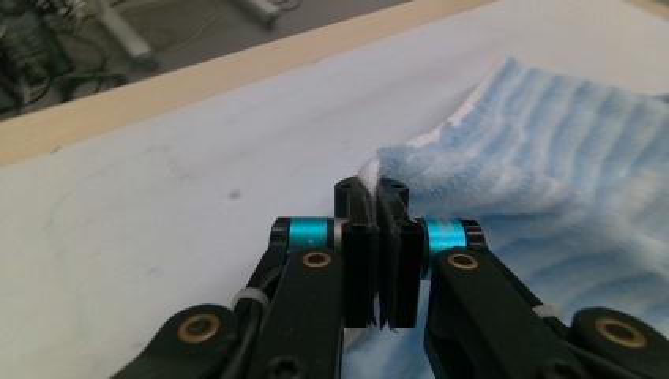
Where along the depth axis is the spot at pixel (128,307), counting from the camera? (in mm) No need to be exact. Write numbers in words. one hundred sixty millimetres
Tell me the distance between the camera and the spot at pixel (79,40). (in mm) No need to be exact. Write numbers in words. one thousand three hundred forty-five millimetres
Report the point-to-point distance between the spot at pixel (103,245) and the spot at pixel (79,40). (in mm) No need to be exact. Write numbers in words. one thousand five hundred ninety millimetres
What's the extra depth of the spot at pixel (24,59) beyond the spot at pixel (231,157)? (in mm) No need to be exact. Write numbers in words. eight hundred ninety-six millimetres
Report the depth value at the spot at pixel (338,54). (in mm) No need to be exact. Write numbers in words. three hundred millimetres
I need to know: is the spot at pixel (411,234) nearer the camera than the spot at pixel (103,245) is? yes
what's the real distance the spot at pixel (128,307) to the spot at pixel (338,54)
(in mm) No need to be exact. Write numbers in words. two hundred forty-five millimetres
